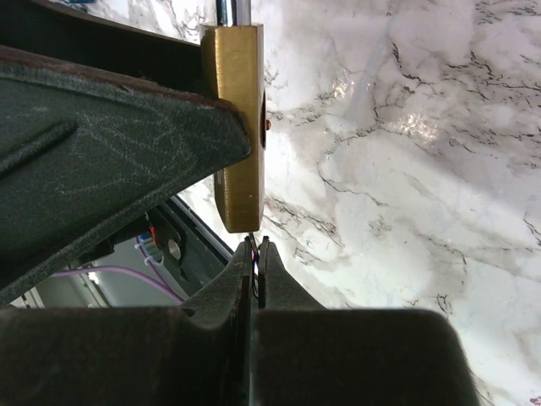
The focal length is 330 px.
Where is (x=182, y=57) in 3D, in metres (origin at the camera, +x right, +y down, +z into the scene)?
(-0.034, -0.056, 0.125)

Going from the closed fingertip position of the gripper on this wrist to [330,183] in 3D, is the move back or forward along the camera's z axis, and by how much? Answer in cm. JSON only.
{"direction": "forward", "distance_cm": 9.2}

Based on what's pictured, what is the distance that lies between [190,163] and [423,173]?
0.157m

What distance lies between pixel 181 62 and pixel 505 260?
7.31 inches

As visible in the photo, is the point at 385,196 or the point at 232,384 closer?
the point at 232,384

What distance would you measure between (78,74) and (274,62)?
19.7 cm

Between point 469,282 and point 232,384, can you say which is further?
point 469,282

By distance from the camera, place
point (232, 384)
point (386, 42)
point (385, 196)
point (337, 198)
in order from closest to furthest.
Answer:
1. point (232, 384)
2. point (386, 42)
3. point (385, 196)
4. point (337, 198)

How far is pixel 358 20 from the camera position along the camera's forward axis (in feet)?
0.614

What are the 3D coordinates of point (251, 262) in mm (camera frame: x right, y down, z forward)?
(-7, 20, 115)

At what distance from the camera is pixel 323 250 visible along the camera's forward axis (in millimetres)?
269

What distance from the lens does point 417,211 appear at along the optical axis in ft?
0.658

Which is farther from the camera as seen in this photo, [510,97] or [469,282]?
[469,282]

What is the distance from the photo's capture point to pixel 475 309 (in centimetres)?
19.4

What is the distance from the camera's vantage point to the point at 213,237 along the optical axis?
0.395 meters

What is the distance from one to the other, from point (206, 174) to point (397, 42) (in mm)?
152

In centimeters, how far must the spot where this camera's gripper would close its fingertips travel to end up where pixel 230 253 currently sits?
23.4

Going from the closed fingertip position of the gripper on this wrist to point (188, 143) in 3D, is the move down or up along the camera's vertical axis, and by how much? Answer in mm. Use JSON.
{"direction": "up", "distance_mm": 33}

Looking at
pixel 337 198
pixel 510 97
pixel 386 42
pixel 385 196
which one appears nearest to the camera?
pixel 510 97

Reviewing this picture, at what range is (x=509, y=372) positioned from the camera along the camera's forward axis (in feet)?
0.633

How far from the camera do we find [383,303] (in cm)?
24.3

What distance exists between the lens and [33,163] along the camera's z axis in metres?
0.070

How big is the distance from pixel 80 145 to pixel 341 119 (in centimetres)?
17.5

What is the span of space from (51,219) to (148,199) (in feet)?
0.076

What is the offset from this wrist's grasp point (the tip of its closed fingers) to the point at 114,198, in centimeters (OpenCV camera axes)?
(-3.1, -2.1, -7.3)

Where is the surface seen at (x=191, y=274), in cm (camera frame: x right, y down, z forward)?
(-11.3, 9.7, 46.2)

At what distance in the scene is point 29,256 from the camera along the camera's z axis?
7.8cm
